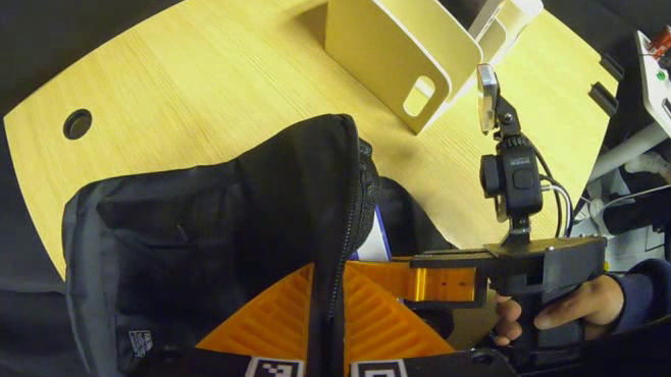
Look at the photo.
### Need depth of the wooden table at <223, 66> from the camera.
(1) 453 mm
(2) 94 mm
(3) 206 mm
1

### From where this photo was taken, how far away is the spot at pixel <372, 140>?
(1) 450 mm
(2) 270 mm
1

### Is the black schoolbag at <205, 229> more remote from the camera than the spot at pixel <293, 89>?
(1) Yes
(2) No
2

### What's the distance from my viewpoint to the spot at pixel <110, 189>?
(1) 613 mm
(2) 311 mm
2

### Is the cream bookshelf at <403, 31> farther from the camera than the spot at pixel <244, 139>, or is it the other way around?
(1) the spot at pixel <244, 139>
(2) the cream bookshelf at <403, 31>
1

### If you measured from the camera, how much farther would the spot at pixel <74, 244> be than the spot at pixel <201, 363>?
(1) 301 mm
(2) 206 mm
2

### Need depth of the spot at pixel <355, 69> from the camera.
(1) 695 mm
(2) 460 mm
2

